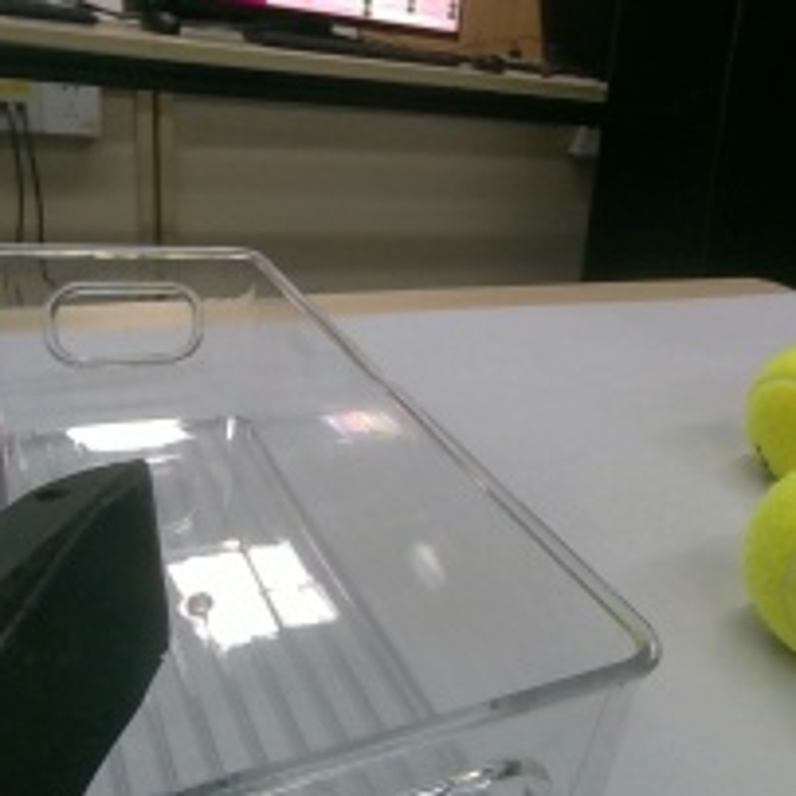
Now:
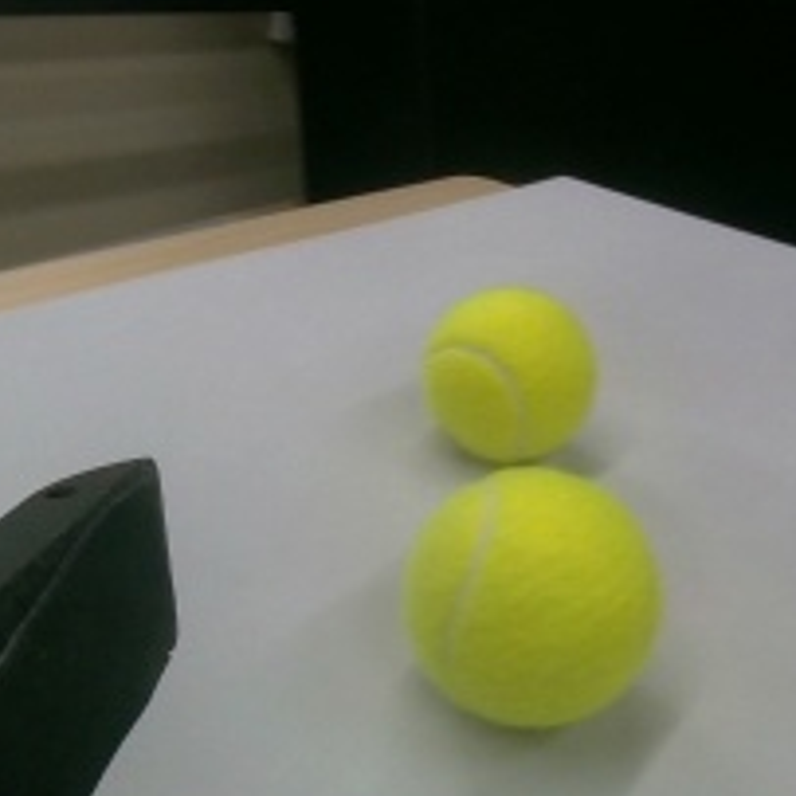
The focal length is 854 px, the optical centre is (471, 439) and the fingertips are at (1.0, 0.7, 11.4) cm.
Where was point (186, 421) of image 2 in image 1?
[527, 416]
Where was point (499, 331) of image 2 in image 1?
out of view
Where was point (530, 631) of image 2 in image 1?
out of view
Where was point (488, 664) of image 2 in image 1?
out of view
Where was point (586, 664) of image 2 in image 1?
out of view
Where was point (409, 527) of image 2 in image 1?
[729, 517]
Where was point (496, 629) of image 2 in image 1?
out of view
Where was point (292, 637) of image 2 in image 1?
[632, 572]
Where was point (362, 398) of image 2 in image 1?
[679, 423]
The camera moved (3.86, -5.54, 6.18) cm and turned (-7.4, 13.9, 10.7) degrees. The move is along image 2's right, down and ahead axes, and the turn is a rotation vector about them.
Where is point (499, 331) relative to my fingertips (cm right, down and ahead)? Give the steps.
In image 1: out of view, so can't triangulate
Estimated depth ~ 30.1 cm
Right of the camera = (x - centre x) * depth / focal length = (499 - 471) * 30.1 / 854 = 1.0 cm
Down from the camera = (y - centre y) * depth / focal length = (331 - 439) * 30.1 / 854 = -3.8 cm
From the fingertips = (right, down, depth) - fingertips = (1.0, -3.8, 30.1) - (1.0, 0.7, 11.4) = (0.0, -4.5, 18.7) cm
Between the fingers? no
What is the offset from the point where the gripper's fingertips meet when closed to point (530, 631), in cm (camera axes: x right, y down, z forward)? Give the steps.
In image 1: out of view, so can't triangulate
Estimated depth ~ 19.3 cm
Right of the camera = (x - centre x) * depth / focal length = (530 - 471) * 19.3 / 854 = 1.3 cm
Down from the camera = (y - centre y) * depth / focal length = (631 - 439) * 19.3 / 854 = 4.3 cm
From the fingertips = (right, down, depth) - fingertips = (1.3, 4.3, 19.3) - (1.0, 0.7, 11.4) = (0.3, 3.6, 7.9) cm
Between the fingers? no
